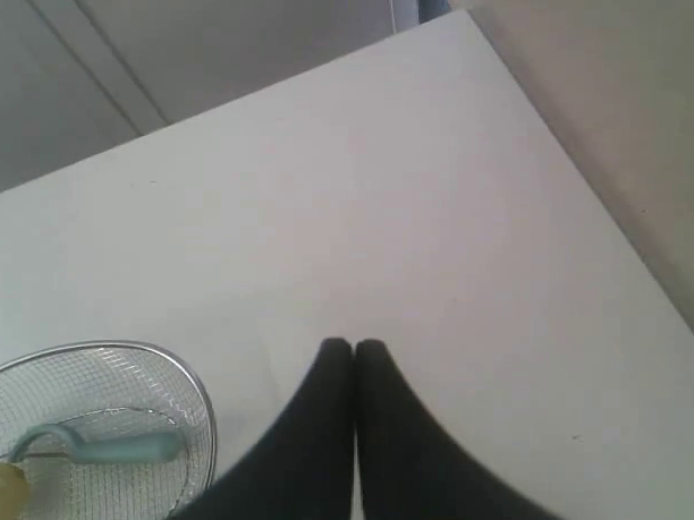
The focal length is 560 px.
Relative to the camera, point (383, 220) sits at a depth of 58.5 cm.
The range from the camera to point (447, 350) is 51.2 cm.
Point (178, 54) lies at roughly 120.5 cm from the camera.
The picture puts point (405, 222) at a depth of 57.9 cm.
Point (454, 267) appears at a camera distance of 54.6 cm.
Seen from the camera, point (544, 205) lies at a depth of 55.7 cm.
The z-distance from the camera to point (527, 119) is 60.7 cm.
